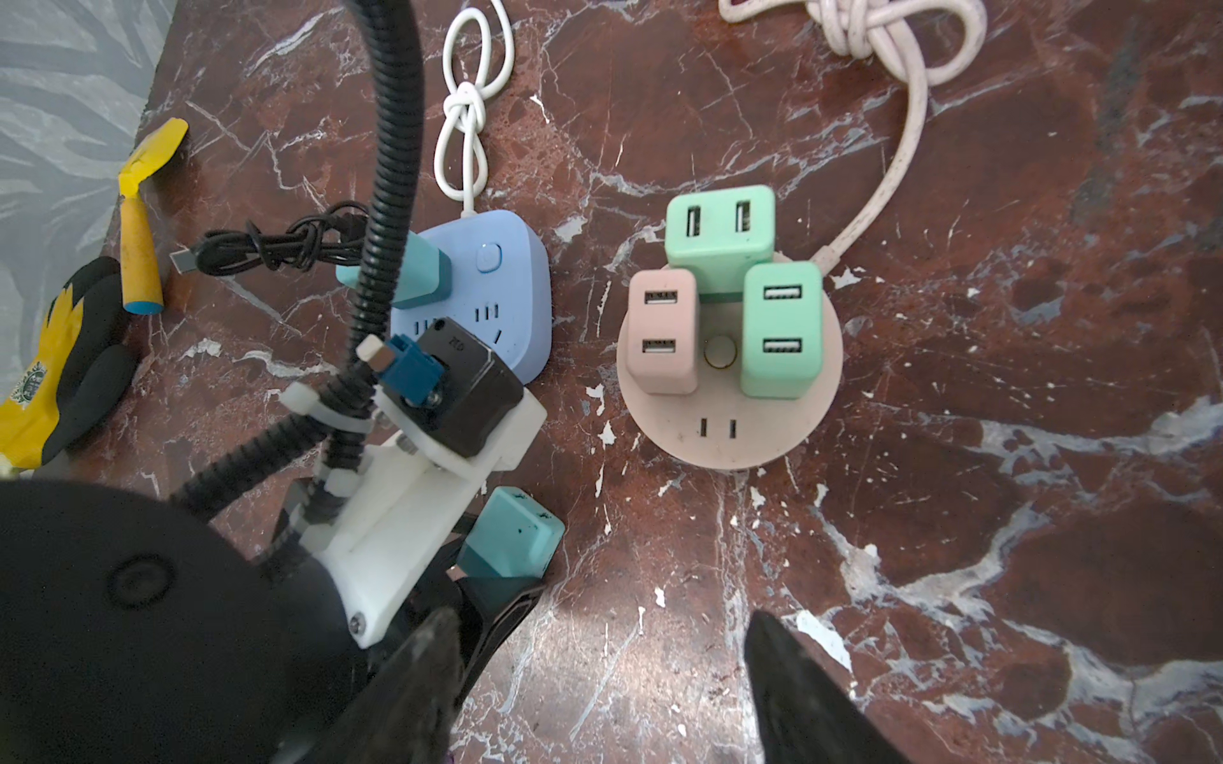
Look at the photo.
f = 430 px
### Which side of the image would the blue power strip move toward on its way to the yellow toy shovel, the left or the right?
left

### Looking through the camera, how would the blue power strip at column 499, row 304 have to move, left/right, up/down and forward/back, to end up at the plug at column 720, row 237? Give it in cm. Count right and down and forward as positive.
[10.1, -0.9, -8.2]

### Can you confirm whether the plug is wider than 2 centimetres? Return a boolean.
true

